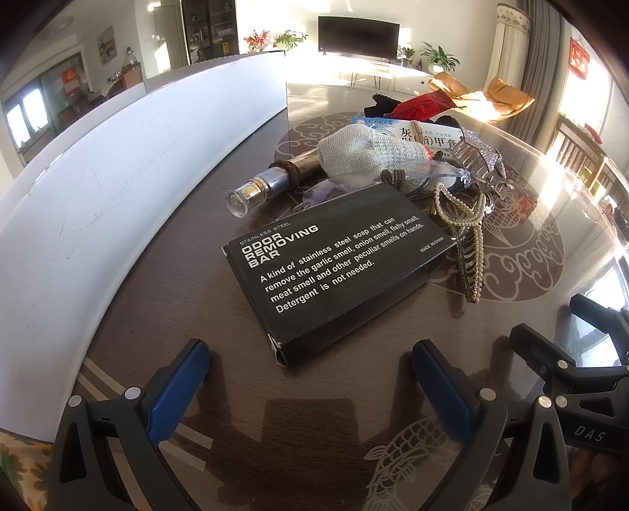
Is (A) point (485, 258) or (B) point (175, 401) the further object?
(A) point (485, 258)

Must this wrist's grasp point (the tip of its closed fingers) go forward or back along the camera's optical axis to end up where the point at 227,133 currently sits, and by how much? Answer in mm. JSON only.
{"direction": "forward", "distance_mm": 53}

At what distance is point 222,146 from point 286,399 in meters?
0.201

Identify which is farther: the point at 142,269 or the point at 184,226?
the point at 184,226

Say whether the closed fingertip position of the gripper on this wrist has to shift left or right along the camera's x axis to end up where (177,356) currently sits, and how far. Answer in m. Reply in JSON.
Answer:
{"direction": "left", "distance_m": 0.054}

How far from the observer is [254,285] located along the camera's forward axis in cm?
9.0

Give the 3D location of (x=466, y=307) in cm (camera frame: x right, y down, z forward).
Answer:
(9.1, 2.1, 11.8)

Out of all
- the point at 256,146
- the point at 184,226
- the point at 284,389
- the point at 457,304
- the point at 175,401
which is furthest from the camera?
the point at 256,146

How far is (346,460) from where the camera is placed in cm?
7.8

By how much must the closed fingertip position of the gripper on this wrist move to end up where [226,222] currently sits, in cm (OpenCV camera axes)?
(-5.6, -6.8, 2.6)

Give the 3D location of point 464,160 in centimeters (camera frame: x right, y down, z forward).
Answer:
(12.9, -9.2, 15.4)

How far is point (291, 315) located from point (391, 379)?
5.8 centimetres

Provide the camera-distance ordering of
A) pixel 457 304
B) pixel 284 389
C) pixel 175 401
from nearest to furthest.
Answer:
pixel 175 401
pixel 284 389
pixel 457 304

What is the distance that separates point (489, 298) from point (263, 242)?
0.137 metres

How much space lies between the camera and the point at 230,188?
17.7 centimetres

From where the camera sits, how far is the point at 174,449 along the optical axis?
0.077m

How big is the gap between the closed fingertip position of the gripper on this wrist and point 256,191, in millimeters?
91

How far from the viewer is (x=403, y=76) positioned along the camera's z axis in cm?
173.1

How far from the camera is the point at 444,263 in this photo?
0.135 metres

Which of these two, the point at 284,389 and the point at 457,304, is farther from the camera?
the point at 457,304

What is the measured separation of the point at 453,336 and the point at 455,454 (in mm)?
64

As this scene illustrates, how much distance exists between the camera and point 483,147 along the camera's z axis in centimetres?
14.2

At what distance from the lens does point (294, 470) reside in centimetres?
7.6

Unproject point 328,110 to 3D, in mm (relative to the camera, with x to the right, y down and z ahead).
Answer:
(28, -231, 292)

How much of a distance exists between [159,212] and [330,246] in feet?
0.395

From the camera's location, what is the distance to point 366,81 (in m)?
1.886
